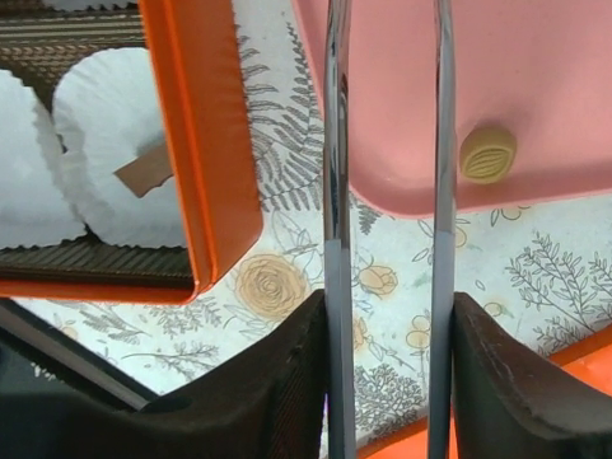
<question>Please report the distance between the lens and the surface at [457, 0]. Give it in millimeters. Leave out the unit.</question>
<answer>207</answer>
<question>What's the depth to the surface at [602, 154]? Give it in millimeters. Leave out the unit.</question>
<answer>210</answer>
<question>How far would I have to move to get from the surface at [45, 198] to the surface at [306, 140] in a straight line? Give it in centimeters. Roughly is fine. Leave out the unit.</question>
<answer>14</answer>
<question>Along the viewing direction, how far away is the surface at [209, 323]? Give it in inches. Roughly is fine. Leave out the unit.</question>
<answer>12</answer>
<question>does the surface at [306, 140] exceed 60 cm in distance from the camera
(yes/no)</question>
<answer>No</answer>
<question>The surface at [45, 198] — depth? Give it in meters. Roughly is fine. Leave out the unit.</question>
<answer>0.30</answer>
